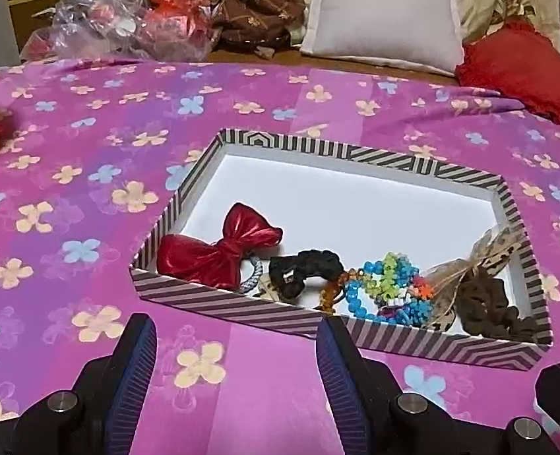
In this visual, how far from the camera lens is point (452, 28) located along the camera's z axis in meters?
0.88

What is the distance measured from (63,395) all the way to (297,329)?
0.734 feet

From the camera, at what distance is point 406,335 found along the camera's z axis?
0.26 meters

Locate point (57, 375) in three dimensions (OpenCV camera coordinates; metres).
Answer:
(-0.159, 0.109, 0.249)

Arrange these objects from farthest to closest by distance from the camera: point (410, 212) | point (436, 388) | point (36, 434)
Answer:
point (410, 212)
point (436, 388)
point (36, 434)

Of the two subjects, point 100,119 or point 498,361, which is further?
point 100,119

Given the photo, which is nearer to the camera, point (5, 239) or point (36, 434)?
point (36, 434)

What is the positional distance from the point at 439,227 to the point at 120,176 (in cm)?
35.3

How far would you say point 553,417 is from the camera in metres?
0.12

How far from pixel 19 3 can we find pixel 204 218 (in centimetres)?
128.8

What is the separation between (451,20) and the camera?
2.894 feet

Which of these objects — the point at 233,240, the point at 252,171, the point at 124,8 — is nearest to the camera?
the point at 233,240

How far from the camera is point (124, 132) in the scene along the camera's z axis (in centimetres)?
51.7

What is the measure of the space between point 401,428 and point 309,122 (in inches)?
19.92

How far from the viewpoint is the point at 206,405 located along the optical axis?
24.7 cm

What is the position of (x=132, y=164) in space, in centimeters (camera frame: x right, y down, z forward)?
(-17.5, -7.6, 46.0)

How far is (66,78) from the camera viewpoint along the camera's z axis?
661 millimetres

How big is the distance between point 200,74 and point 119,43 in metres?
0.27

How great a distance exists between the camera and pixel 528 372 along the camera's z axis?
268mm

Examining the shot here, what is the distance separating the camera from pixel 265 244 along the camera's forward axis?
0.33 metres

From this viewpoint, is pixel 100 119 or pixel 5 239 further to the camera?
pixel 100 119

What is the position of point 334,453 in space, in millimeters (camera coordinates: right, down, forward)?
(38, 141, 225)

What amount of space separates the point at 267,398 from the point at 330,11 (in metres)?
0.91
